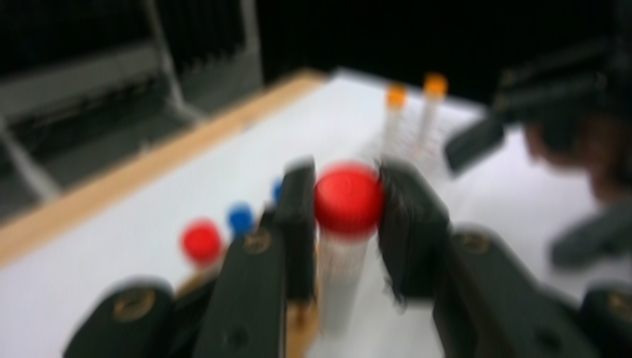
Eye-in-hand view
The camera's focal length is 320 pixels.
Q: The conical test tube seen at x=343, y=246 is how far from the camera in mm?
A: 93
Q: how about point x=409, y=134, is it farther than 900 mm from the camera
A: Nope
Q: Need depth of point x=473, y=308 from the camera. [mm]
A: 56
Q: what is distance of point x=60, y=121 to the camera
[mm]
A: 1768
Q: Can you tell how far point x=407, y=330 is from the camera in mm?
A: 266
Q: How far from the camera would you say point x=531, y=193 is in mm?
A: 394
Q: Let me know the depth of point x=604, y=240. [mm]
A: 126
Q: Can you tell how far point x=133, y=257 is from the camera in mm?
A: 323
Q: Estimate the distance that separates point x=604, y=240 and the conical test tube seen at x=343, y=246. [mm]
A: 111
